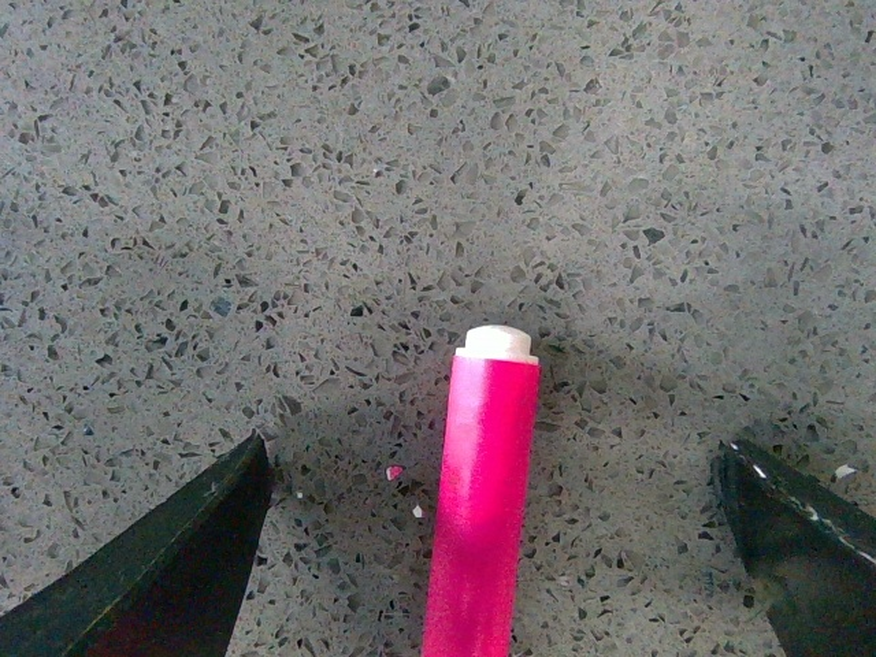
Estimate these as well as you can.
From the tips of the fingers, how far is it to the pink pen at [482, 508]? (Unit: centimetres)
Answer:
1.3 cm.
